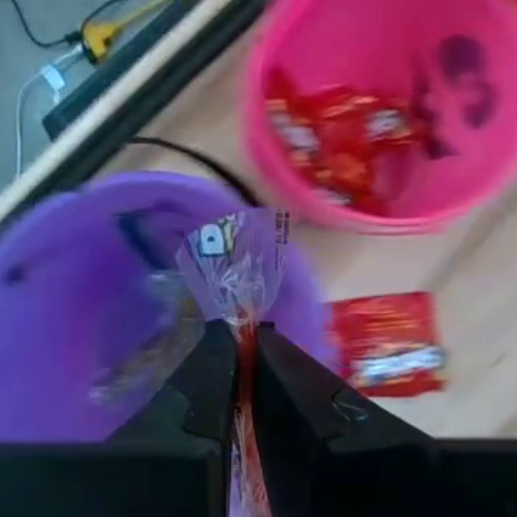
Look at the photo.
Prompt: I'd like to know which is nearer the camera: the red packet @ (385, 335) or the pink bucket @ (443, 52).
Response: The pink bucket

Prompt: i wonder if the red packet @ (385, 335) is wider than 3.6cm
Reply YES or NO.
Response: YES

